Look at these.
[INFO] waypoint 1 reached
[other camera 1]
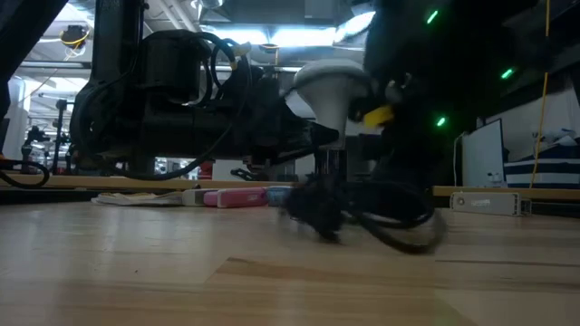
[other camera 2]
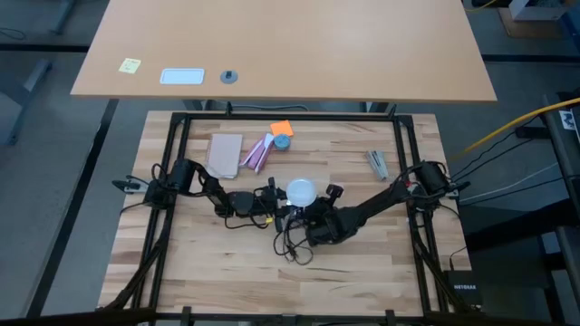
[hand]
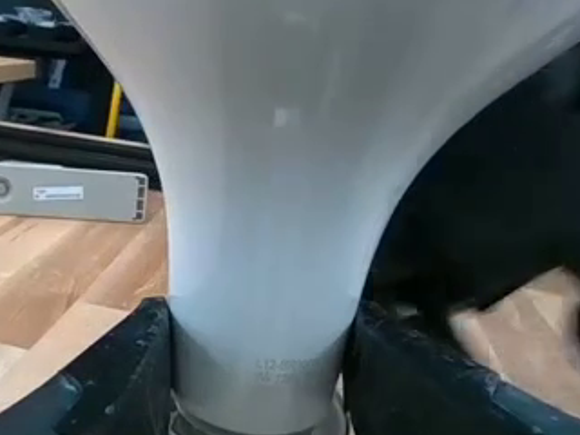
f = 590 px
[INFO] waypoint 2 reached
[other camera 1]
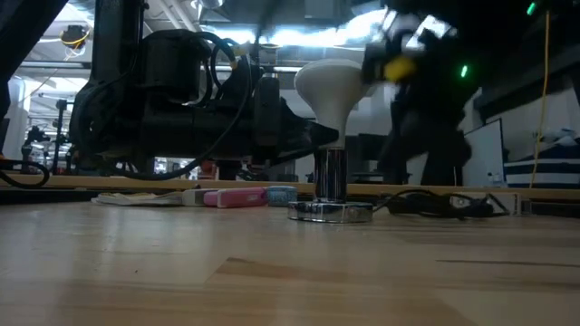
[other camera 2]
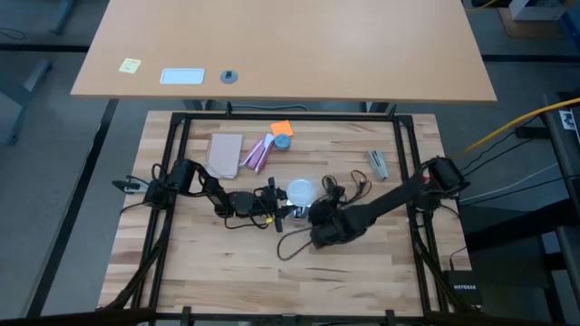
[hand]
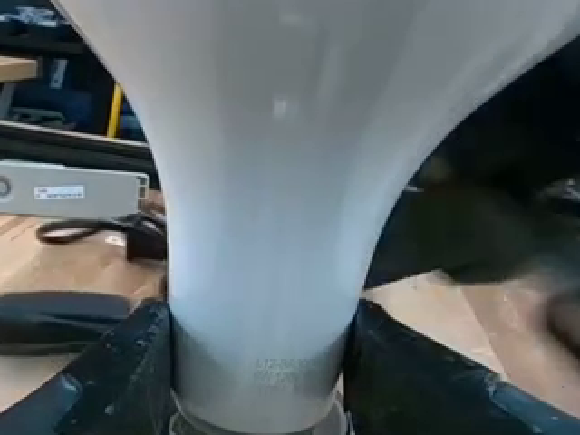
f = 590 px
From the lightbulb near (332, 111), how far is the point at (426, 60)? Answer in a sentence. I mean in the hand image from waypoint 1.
Going straight from the lightbulb near (332, 111) to the point at (426, 60) covers 0.012 meters.
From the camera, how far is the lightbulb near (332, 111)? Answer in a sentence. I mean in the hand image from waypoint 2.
The distance between the lens and the lightbulb near (332, 111) is 0.073 meters.
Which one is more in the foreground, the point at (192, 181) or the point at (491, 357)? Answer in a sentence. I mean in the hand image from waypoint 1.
Of the point at (192, 181) and the point at (491, 357), nearest the camera position is the point at (192, 181).
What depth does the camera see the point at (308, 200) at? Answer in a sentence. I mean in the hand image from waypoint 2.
The z-distance from the camera to the point at (308, 200) is 0.081 meters.
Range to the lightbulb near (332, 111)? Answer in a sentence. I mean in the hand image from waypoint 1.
The estimated depth of the lightbulb near (332, 111) from the camera is 0.072 meters.
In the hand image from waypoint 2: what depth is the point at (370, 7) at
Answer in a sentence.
The image puts the point at (370, 7) at a depth of 0.064 meters.
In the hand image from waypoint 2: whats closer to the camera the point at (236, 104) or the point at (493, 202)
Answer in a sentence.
The nearer to the camera, of the point at (236, 104) and the point at (493, 202), is the point at (236, 104).
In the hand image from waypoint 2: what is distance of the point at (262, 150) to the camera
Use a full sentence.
The distance from the camera to the point at (262, 150) comes out to 0.076 meters.
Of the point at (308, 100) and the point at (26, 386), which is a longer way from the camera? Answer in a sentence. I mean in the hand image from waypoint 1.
As for the point at (308, 100) and the point at (26, 386), the farther away is the point at (26, 386).
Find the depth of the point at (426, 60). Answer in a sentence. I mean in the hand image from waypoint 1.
From the lens, the point at (426, 60) is about 0.070 meters away.
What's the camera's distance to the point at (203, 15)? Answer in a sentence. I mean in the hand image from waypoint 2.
Along the camera's viewing axis, the point at (203, 15) is 0.065 meters out.
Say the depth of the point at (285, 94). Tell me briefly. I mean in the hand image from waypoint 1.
The depth of the point at (285, 94) is 0.071 meters.
